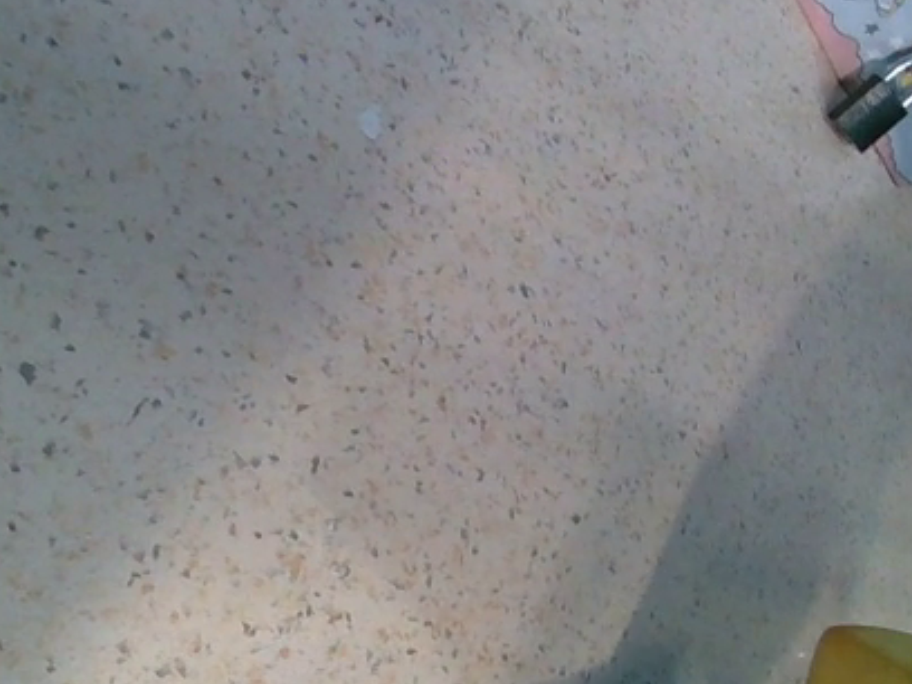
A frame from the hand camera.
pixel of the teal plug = Teal plug not found
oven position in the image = No oven in this image
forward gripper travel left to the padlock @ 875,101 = 37.5 centimetres
